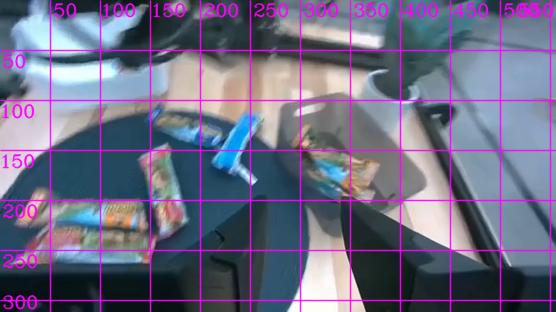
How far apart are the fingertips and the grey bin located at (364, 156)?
368 mm
